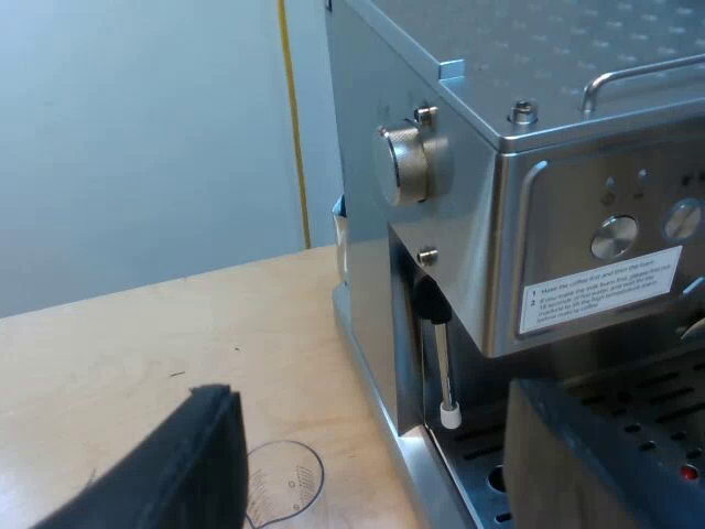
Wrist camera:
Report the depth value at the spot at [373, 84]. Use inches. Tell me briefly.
The distance between the lens and the spot at [373, 84] is 13.6 in.
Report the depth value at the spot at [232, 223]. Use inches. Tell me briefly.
The distance between the lens and the spot at [232, 223] is 44.1 in.
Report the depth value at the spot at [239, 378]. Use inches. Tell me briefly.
The distance between the lens and the spot at [239, 378] is 22.9 in.
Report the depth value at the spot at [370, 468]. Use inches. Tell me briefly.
The distance between the lens and the spot at [370, 468] is 19.7 in.
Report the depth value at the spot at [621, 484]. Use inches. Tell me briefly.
The distance between the lens and the spot at [621, 484] is 3.2 in.
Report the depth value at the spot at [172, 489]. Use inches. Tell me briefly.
The distance between the lens and the spot at [172, 489] is 3.2 in.
